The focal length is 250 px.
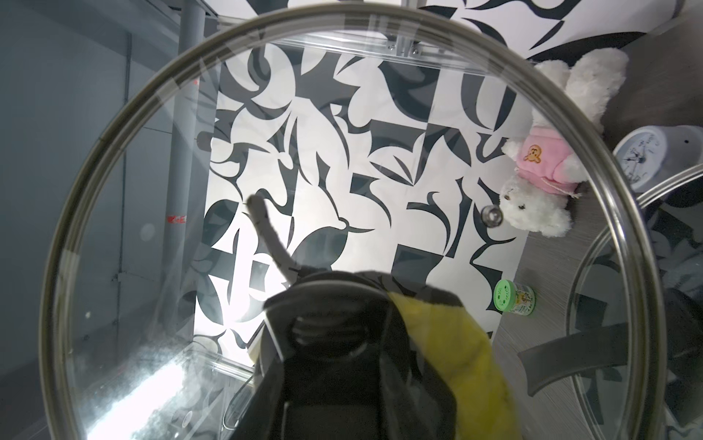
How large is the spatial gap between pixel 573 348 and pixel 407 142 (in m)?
0.568

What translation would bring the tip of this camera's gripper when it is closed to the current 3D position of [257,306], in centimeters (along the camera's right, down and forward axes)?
(-27.9, 21.5, 73.6)

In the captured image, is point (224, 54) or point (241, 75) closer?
point (224, 54)

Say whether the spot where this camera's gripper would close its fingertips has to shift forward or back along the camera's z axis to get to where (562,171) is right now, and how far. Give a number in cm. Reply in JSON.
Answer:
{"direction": "forward", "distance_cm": 35.0}

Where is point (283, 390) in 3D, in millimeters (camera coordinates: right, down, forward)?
(-18, 52, 82)

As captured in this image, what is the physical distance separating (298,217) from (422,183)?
382 millimetres

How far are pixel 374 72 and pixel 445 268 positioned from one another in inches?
22.12

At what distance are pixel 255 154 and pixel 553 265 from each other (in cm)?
80.6

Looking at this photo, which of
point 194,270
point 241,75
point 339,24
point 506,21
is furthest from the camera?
point 194,270

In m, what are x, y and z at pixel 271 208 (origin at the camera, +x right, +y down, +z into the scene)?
(-0.214, -0.040, 0.783)

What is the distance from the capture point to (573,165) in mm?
423

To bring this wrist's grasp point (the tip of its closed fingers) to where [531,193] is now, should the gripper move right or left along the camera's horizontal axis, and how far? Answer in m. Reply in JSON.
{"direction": "right", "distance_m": 0.387}

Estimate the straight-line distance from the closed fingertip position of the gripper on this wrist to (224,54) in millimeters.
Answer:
149

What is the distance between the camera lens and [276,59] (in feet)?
2.423

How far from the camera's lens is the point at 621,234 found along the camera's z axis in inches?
4.40

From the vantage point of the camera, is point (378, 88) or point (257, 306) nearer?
point (378, 88)

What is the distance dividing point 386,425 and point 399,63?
0.786 m

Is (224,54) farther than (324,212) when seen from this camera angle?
No

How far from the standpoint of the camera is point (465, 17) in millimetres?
490

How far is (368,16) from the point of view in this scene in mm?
117

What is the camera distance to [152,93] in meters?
0.127

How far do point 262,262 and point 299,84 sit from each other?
52.9 centimetres

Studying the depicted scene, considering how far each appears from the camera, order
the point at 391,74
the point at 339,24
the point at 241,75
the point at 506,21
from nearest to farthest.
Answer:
1. the point at 339,24
2. the point at 506,21
3. the point at 391,74
4. the point at 241,75

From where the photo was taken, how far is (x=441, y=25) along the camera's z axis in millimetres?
115

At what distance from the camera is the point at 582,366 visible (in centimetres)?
22.2

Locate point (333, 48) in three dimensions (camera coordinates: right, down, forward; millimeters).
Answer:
(-14, -462, 704)

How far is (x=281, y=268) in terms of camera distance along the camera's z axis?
0.132 m
